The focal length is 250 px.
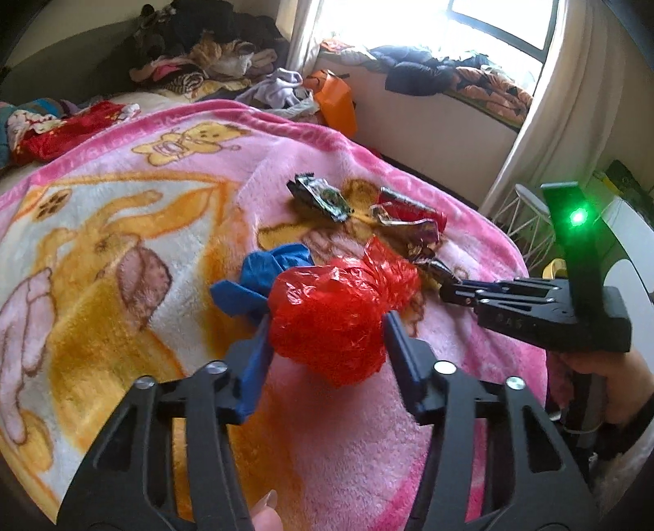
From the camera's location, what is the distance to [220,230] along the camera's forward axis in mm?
201

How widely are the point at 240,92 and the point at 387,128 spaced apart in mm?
971

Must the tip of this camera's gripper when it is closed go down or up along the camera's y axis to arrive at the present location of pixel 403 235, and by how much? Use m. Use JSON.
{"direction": "up", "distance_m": 0.061}

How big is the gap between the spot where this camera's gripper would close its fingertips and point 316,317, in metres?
0.029

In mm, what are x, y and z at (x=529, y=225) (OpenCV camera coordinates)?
(1054, -181, 987)

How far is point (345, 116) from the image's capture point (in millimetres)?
1321

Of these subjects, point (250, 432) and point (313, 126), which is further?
point (313, 126)

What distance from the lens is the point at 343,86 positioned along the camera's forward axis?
1203 millimetres

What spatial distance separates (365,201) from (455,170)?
1.353 meters

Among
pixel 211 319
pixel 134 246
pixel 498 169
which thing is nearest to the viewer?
pixel 211 319

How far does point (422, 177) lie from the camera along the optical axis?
1.499m

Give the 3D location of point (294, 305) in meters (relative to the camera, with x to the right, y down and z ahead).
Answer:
(-0.014, 0.019, 0.105)

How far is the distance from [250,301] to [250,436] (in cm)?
8.2

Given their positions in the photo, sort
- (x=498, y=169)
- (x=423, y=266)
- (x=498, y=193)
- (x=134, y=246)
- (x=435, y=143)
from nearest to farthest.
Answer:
(x=134, y=246) → (x=423, y=266) → (x=498, y=193) → (x=498, y=169) → (x=435, y=143)

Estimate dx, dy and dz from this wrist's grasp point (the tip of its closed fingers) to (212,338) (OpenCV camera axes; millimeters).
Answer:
(-72, 15, 12)

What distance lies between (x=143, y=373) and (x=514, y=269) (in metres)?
0.413

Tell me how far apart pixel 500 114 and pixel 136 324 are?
1.616m

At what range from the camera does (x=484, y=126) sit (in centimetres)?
106.7

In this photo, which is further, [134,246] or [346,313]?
[134,246]

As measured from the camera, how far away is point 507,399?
0.053m

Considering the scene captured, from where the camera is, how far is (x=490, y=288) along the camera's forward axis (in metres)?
0.191

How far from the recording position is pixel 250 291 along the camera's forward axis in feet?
0.485

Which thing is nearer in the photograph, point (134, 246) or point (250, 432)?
point (250, 432)

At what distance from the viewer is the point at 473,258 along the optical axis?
0.283m

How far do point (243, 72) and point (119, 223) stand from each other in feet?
4.945

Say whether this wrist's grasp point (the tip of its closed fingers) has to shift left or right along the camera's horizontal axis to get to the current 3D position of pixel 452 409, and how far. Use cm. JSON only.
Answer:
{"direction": "right", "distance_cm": 3.5}

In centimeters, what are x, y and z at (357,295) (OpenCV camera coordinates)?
(1.4, 1.6, 11.0)
